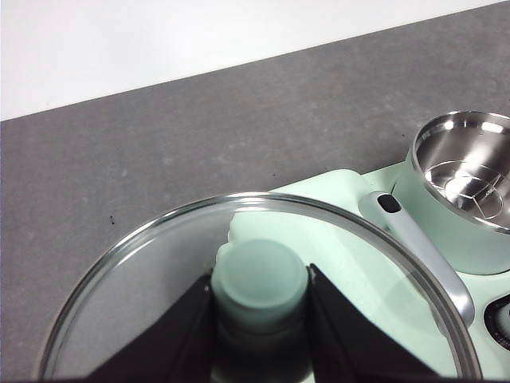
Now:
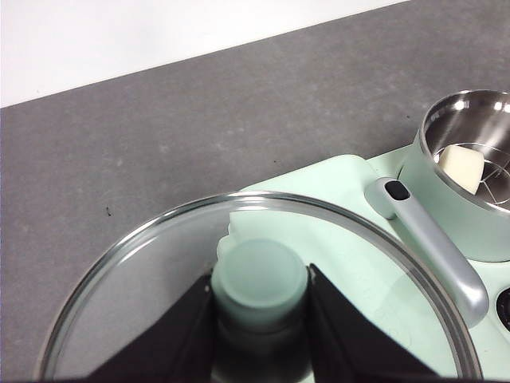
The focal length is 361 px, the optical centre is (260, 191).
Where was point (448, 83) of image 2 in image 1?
[441, 104]
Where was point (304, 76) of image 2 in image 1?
[303, 95]
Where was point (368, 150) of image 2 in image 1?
[364, 166]
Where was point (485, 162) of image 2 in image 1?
[474, 179]
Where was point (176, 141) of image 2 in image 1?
[179, 154]
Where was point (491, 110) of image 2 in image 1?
[479, 130]
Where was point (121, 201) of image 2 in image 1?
[125, 210]
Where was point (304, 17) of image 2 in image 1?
[305, 38]
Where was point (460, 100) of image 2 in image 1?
[450, 120]
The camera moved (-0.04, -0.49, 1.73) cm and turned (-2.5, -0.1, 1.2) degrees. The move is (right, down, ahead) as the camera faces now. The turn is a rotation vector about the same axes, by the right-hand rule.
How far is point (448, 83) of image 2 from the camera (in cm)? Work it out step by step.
In image 1: (441, 104)
Lens distortion: small
With the camera's turn undone = (441, 104) rotated by (2.5, 0.1, -1.2) degrees = (442, 83)
Parallax in x = 442 - 448 = -6 px, too small to triangulate
Depth ~ 60.3 cm
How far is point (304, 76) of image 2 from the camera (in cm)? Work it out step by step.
In image 1: (303, 95)
Lens distortion: small
With the camera's turn undone = (303, 95) rotated by (2.5, 0.1, -1.2) degrees = (302, 77)
Parallax in x = 302 - 304 = -2 px, too small to triangulate
Depth ~ 62.2 cm
